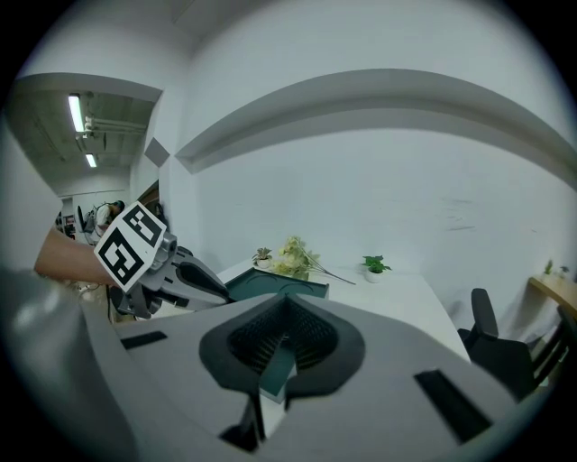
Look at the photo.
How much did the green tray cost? The photo can't show what the tray cost.
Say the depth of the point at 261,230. ~704 millimeters
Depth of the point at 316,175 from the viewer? ~531 millimeters
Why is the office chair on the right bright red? The chair on the right is black, not red.
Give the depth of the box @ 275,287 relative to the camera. ~326 millimeters
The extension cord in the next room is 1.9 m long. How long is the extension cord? 1.9 m
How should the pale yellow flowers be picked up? Gently, by the stems.
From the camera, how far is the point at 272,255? ~577 millimeters
